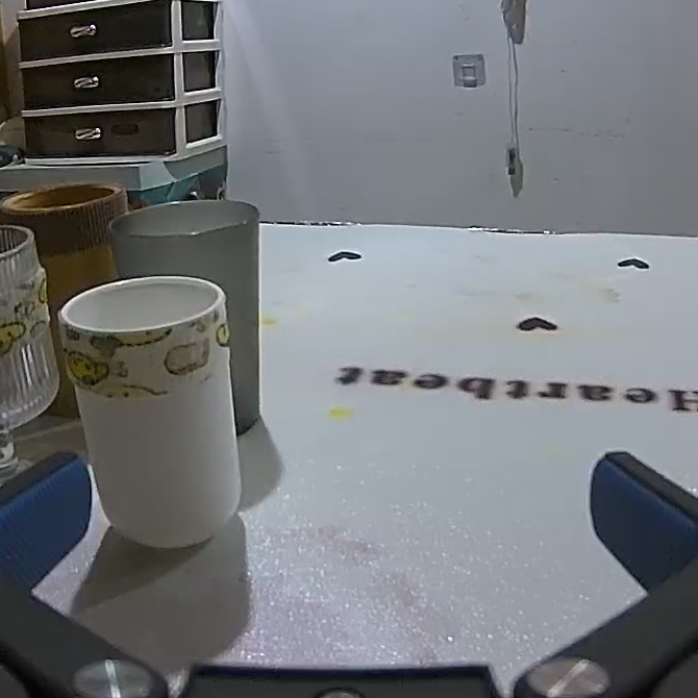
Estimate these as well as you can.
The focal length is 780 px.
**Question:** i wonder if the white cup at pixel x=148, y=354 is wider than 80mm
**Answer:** Nope.

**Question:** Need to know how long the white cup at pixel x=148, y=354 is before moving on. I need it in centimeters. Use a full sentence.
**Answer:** At full length, the white cup at pixel x=148, y=354 measures close to 11.0cm.

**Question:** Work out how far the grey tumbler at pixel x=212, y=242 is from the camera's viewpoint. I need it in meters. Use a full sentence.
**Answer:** Measured from the camera, the grey tumbler at pixel x=212, y=242 is 0.351m away.

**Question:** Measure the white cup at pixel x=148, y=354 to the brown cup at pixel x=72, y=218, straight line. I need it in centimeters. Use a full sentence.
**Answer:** A string stretched from the white cup at pixel x=148, y=354 to the brown cup at pixel x=72, y=218 would measure 15.1cm.

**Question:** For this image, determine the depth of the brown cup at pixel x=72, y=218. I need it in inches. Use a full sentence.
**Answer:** From the viewpoint of this photo, the brown cup at pixel x=72, y=218 is 15.1in away.

